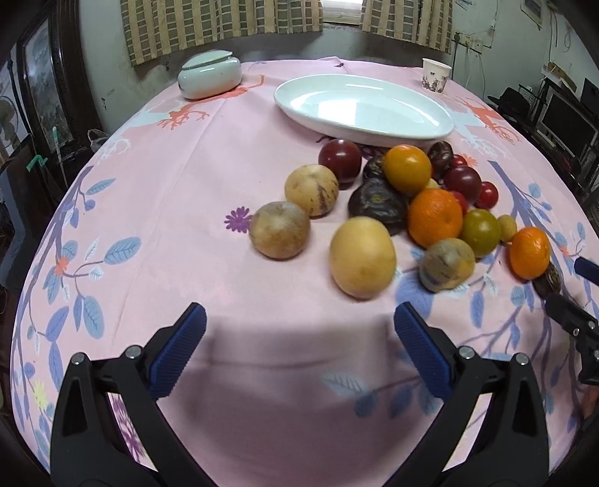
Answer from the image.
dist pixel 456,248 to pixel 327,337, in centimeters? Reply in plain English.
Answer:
The distance separating pixel 456,248 and pixel 327,337 is roughly 9.5 cm.
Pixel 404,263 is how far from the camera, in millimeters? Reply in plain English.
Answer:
The distance from the camera to pixel 404,263 is 153 mm.
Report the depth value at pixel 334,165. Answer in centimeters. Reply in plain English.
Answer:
Seen from the camera, pixel 334,165 lies at a depth of 18.1 cm.
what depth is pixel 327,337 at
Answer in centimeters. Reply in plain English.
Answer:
From where the picture was taken, pixel 327,337 is about 12.4 cm away.
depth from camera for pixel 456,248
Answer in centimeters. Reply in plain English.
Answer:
The distance from the camera to pixel 456,248 is 11.7 cm.
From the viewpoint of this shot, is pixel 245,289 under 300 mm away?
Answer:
yes
